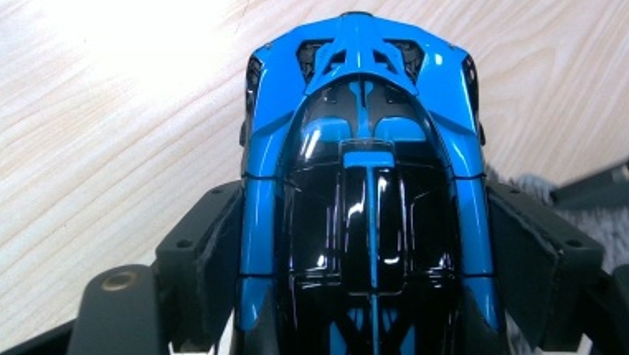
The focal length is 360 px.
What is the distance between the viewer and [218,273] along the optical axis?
0.232 ft

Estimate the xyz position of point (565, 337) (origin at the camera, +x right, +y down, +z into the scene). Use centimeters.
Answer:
(4.6, 2.9, 6.3)

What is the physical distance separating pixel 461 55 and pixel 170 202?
147 millimetres

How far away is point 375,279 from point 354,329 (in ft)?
0.04

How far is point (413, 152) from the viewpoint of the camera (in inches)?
3.21

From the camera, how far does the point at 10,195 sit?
7.04 inches

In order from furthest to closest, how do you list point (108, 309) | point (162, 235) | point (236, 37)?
1. point (236, 37)
2. point (162, 235)
3. point (108, 309)

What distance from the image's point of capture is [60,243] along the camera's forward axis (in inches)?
6.69

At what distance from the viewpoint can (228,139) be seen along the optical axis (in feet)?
0.64

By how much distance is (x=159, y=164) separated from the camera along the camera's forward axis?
0.19 m

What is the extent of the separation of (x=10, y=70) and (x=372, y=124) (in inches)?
9.04

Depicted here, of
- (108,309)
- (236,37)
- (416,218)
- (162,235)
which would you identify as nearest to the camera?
(108,309)

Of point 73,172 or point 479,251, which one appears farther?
point 73,172

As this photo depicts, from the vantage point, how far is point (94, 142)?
0.19 m

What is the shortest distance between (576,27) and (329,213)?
0.27 metres

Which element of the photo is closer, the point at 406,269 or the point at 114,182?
the point at 406,269

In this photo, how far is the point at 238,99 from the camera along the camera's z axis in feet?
0.68

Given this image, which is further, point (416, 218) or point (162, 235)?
point (162, 235)

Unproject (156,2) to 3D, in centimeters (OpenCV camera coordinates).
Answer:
(-10.3, -11.4, 23.7)

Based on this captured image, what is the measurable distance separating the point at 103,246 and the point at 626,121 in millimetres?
299

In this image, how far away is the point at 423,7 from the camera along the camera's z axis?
24.4cm

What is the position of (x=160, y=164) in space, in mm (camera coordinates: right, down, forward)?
(-79, -7, 189)

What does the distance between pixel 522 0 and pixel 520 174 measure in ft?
0.47
